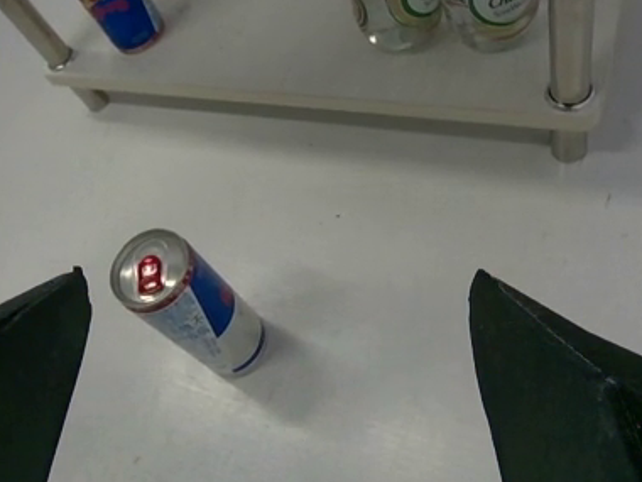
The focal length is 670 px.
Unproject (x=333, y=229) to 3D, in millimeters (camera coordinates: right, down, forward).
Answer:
(9, -9, 515)

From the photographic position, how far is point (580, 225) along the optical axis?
1.499ft

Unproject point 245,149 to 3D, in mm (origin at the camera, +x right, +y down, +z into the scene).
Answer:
(-66, -81, 581)

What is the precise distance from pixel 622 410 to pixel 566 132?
406mm

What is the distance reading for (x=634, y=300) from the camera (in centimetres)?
42.3

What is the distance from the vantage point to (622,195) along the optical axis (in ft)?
1.501

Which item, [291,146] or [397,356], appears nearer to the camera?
[397,356]

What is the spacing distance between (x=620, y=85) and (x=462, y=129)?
0.395ft

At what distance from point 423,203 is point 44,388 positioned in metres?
0.403

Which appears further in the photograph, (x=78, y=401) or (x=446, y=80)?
(x=78, y=401)

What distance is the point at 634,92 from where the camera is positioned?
0.492 metres

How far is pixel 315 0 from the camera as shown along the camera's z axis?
54.9 cm

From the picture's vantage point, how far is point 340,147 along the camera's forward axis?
55.1 centimetres

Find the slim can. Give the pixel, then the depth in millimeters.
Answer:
(193, 303), 388 millimeters

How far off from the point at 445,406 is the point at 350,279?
0.374 ft

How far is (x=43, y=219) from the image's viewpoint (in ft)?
2.026

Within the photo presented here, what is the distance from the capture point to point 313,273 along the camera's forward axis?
0.502 metres
